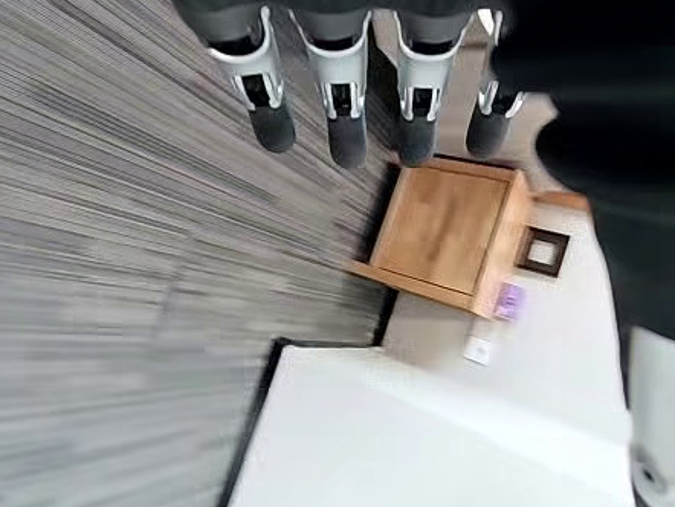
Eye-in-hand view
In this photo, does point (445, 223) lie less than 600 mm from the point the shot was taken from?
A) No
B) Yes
A
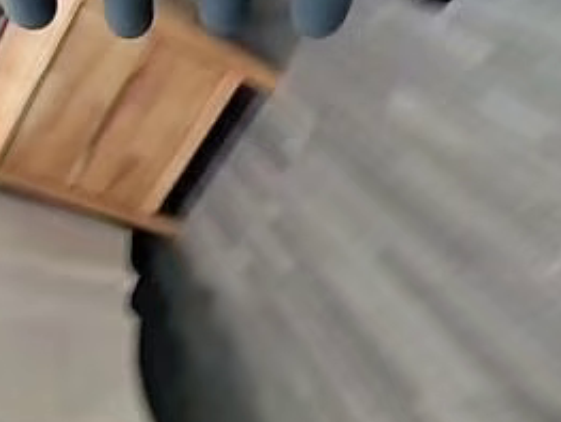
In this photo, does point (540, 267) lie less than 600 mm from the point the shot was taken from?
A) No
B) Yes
A
